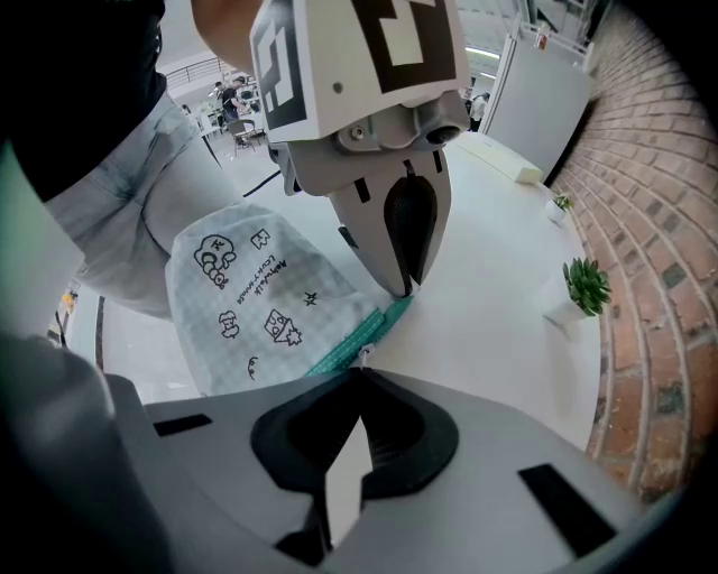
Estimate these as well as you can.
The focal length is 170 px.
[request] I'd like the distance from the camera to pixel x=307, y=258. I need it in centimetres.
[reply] around 12.9 cm
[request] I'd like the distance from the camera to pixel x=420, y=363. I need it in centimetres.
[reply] around 12.8 cm
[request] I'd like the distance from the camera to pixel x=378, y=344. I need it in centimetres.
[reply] around 13.6 cm
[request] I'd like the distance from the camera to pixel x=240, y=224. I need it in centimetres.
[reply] around 11.6 cm
